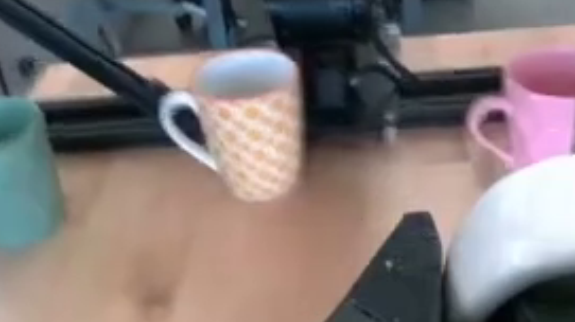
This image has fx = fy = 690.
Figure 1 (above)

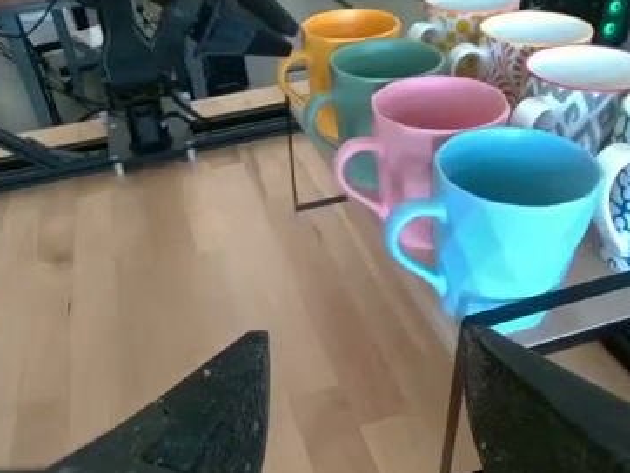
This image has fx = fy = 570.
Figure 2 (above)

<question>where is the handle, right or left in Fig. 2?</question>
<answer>right</answer>
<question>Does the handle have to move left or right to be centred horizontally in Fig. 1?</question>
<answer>right</answer>
